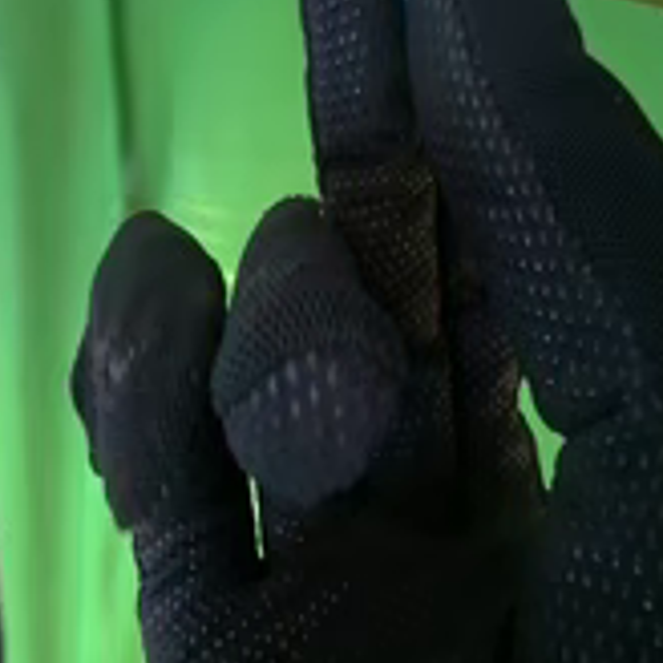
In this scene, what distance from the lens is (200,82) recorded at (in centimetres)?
70.0

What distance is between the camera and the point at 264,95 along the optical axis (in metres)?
0.70

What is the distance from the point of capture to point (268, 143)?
0.70 m

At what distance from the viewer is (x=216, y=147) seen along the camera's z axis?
71.1cm

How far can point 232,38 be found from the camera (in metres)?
0.69

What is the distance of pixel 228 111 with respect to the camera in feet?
2.31

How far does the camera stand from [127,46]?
692 mm
